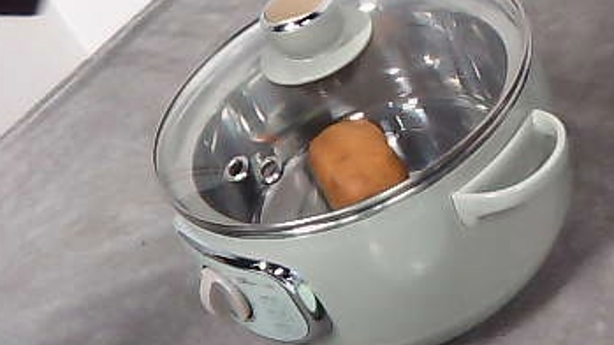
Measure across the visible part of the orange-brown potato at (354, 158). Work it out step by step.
Real span ≈ 5.2 cm
Opposite edges: (315, 179), (387, 142)
Apparent span = √((387 - 315)² + (179 - 142)²) = 81 px
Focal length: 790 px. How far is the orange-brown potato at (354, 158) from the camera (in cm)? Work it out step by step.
Depth = focal length × real span / apparent span = 790 × 5.2 / 81 = 50.7 cm
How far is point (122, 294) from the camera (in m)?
0.637
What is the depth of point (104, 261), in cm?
67.5
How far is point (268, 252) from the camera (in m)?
0.423
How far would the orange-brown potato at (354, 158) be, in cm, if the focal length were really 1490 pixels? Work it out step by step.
Depth = focal length × real span / apparent span = 1490 × 5.2 / 81 = 95.7 cm
